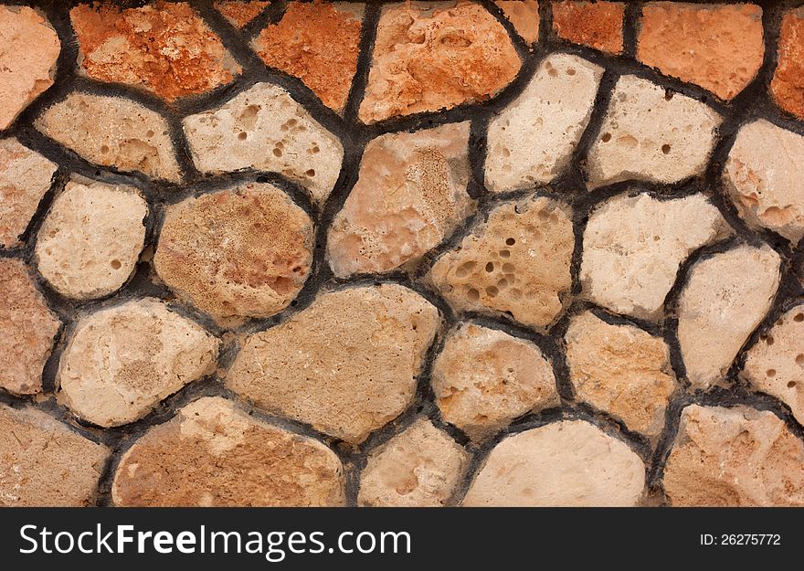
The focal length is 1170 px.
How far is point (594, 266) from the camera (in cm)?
159.2
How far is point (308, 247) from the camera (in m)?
1.576
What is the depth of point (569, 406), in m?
1.612
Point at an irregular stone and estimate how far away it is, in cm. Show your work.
Position in the image: (227, 464)
Edge pixels: (121, 459), (342, 468)
Span in pixels = √((342 − 121)² + (468 − 459)²) = 221 px
True span ≈ 30.0 cm
Depth = focal length × true span / span in pixels = 1170 × 30.0 / 221 = 158.8 cm
